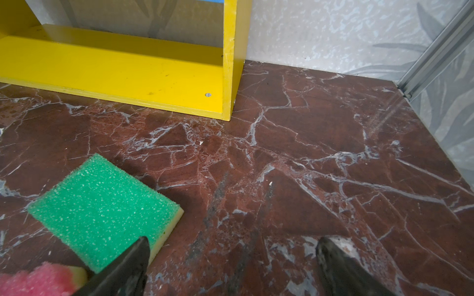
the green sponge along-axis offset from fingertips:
0.048 m
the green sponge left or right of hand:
left
